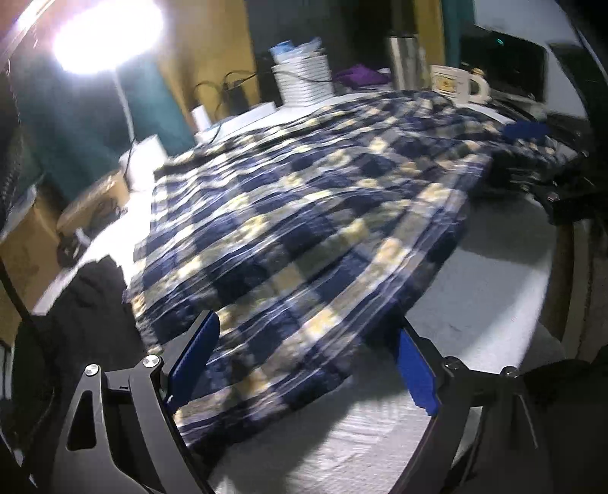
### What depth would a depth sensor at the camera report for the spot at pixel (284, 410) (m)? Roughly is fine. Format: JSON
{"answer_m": 0.09}

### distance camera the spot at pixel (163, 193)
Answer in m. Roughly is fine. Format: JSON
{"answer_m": 0.27}

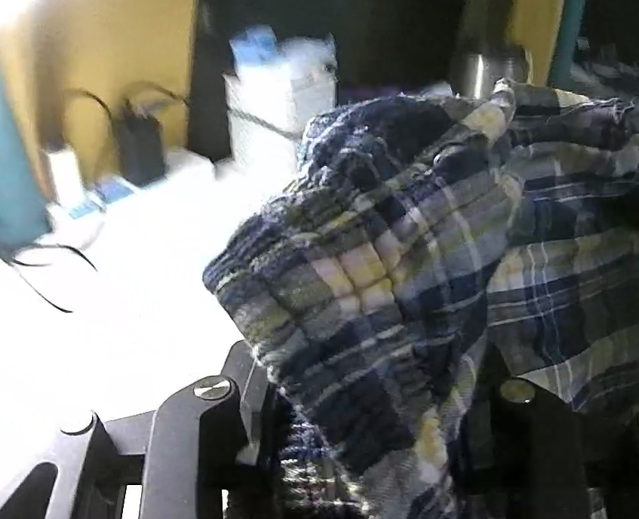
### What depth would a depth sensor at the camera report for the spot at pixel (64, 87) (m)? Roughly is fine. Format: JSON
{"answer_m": 0.37}

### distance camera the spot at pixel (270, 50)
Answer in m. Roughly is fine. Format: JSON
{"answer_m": 0.42}

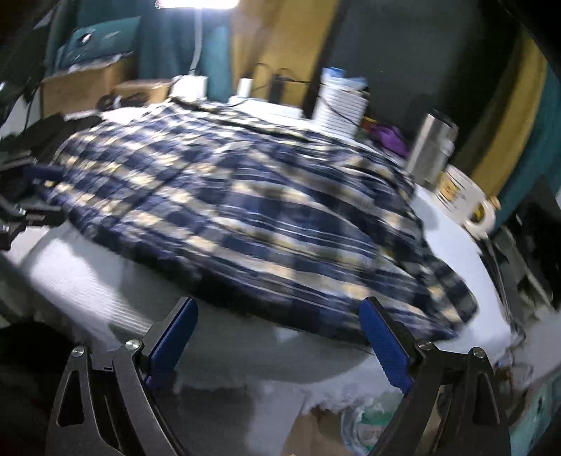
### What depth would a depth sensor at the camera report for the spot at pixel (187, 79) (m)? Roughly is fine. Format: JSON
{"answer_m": 0.40}

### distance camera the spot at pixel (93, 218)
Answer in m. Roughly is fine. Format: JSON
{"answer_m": 0.12}

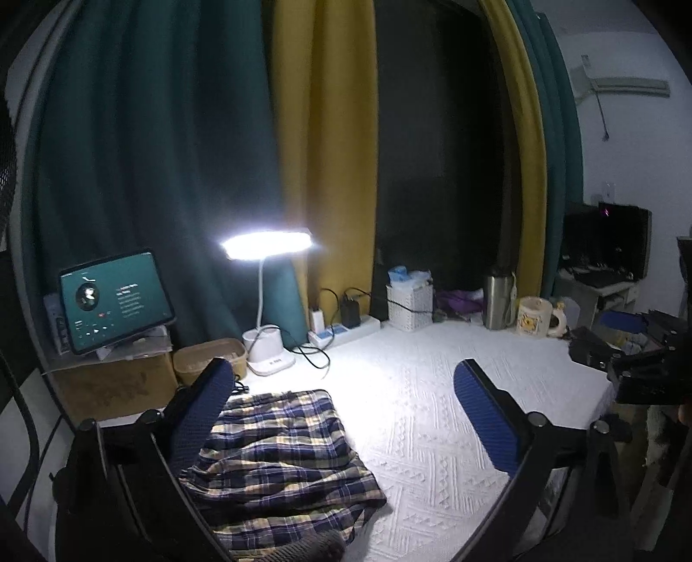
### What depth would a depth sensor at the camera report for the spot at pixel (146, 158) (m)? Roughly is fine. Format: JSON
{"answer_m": 0.37}

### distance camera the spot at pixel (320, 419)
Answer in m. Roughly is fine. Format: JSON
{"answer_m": 0.36}

